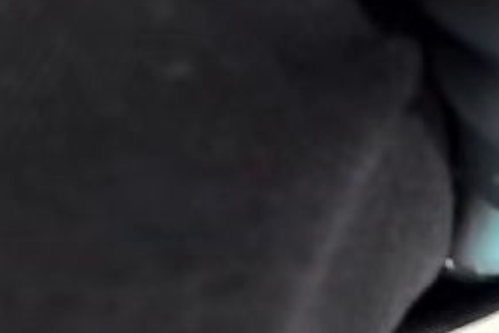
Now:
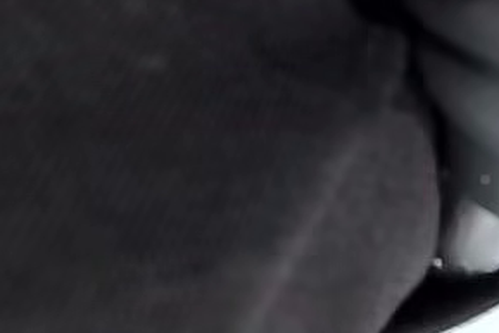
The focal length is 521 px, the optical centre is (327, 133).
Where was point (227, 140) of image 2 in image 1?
moved
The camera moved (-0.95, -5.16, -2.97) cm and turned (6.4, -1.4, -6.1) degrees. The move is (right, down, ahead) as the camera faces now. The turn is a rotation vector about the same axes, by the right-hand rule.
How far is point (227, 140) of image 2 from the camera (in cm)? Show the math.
In image 1: it moved, so can't triangulate
Estimated depth ≈ 7.0 cm
